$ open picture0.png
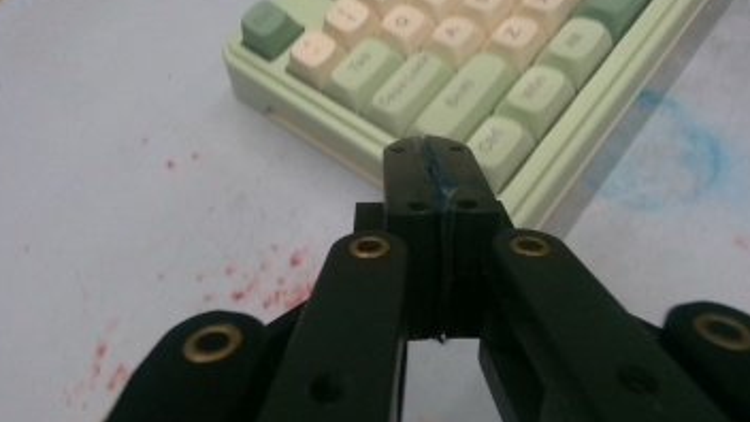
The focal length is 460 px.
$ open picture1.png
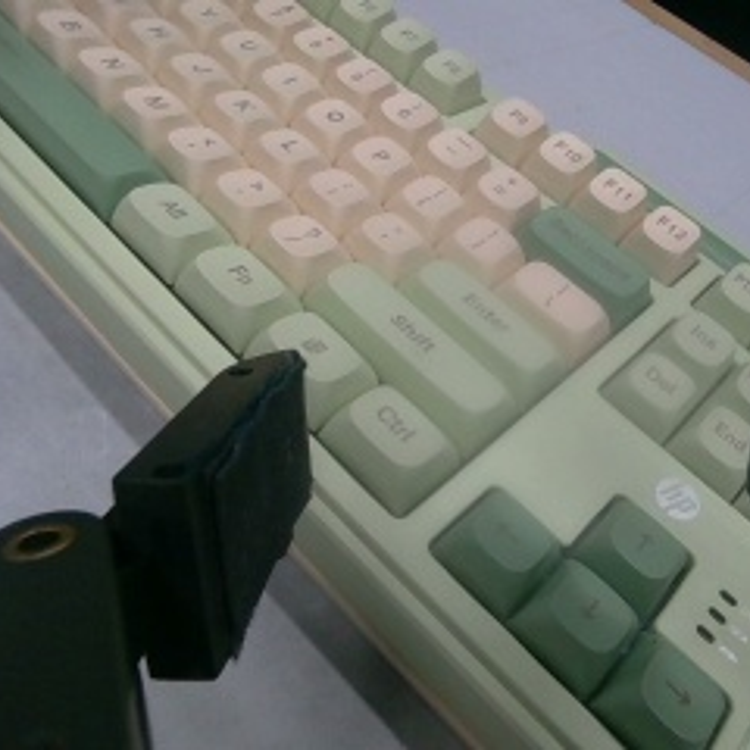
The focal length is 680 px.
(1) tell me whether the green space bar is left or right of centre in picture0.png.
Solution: right
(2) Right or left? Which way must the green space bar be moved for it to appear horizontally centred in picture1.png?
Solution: right
